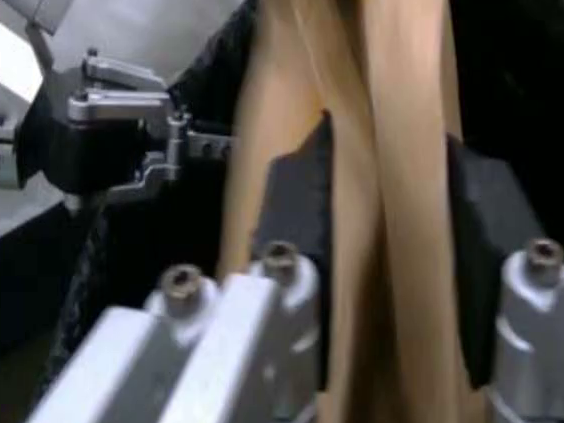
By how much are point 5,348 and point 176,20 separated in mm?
332

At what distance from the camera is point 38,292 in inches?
21.18

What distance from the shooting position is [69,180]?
222 millimetres

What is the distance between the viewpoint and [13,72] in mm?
217

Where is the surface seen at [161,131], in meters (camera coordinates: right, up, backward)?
(-0.057, 0.030, -0.241)

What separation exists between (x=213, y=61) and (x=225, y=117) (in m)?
0.025

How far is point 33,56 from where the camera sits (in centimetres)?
22.2

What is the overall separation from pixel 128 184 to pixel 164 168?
1.7 centimetres

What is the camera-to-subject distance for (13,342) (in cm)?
56.1

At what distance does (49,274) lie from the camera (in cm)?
53.0

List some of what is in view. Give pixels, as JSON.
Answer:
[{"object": "bag", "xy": [378, 97]}]

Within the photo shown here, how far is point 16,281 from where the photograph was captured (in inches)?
20.20

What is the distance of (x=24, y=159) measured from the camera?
226 mm

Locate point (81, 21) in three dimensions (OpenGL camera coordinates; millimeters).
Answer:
(-161, 117, -405)
